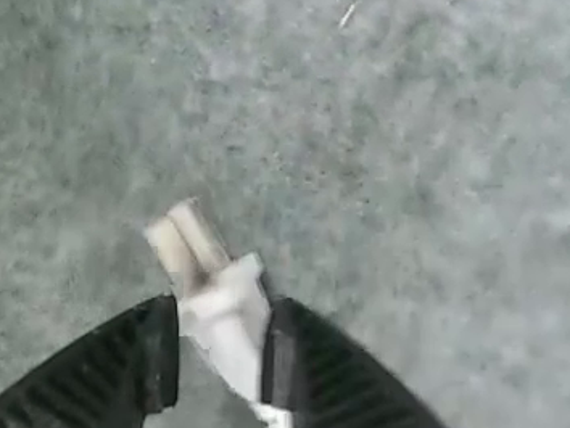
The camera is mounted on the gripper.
**Not the pixel distance, the real one: how far is the small white two-prong plug near (223, 300) from the prongs near (185, 235)?**
1.9 cm.

**Please tell me the depth of the small white two-prong plug near (223, 300) as seen from the camera.
(A) 7.4 cm (B) 13.4 cm**
B

**What distance separates the prongs near (185, 235) from the camera?
(A) 14.6 cm (B) 21.7 cm**
A

